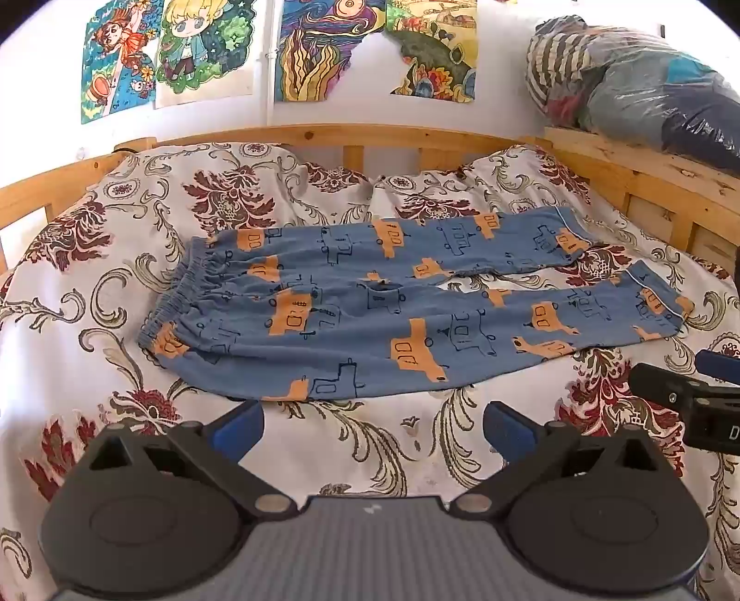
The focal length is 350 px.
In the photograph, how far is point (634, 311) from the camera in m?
0.36

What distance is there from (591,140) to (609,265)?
464 millimetres

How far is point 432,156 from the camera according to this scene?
79.1 centimetres

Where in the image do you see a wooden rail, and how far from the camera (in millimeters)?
(370,137), 739 millimeters

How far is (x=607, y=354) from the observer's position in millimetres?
284

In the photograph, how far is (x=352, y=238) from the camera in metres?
0.51

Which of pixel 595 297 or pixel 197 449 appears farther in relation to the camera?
pixel 595 297

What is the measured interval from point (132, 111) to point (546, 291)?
1000 mm

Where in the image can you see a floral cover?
(115,258)

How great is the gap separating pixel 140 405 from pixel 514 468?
9.96 inches

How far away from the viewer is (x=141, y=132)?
63.1 cm

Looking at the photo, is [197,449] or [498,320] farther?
[498,320]

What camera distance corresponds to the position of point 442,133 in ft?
2.50

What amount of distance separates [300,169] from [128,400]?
57.0 cm

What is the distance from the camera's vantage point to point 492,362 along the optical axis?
0.30 metres

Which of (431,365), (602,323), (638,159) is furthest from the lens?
(638,159)

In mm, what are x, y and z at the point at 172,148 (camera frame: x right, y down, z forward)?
(-395, -335, 530)

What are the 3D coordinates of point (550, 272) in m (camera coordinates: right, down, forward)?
(0.266, -0.070, 0.468)

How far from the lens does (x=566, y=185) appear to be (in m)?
0.62
